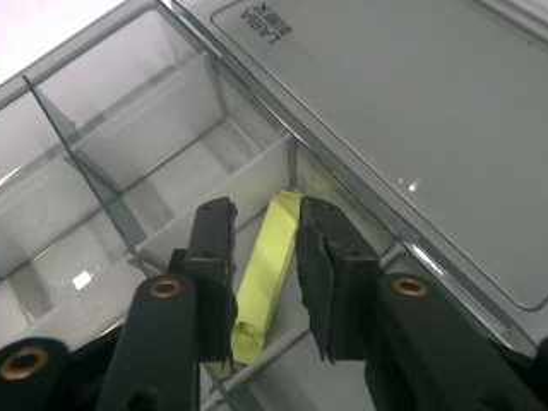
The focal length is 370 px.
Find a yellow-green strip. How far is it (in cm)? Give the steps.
Location: (264, 290)
Endpoints: (236, 360), (292, 192)
Size in pixels = √((292 − 236)² + (360 − 192)²) = 177 px
Real size ≈ 6.5 cm
Distance from the camera = focal length × real size / size in pixels = 370 × 6.5 / 177 = 13.6 cm
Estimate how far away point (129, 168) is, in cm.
16.0
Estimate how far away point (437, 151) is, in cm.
15.0
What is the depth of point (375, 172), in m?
0.150
